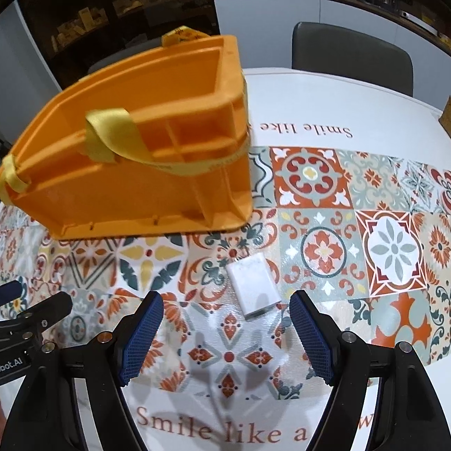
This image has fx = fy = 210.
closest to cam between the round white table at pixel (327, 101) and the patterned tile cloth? The patterned tile cloth, I think.
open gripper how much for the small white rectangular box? Something like 3.3 centimeters.
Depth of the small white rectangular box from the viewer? Depth: 17.3 centimeters.
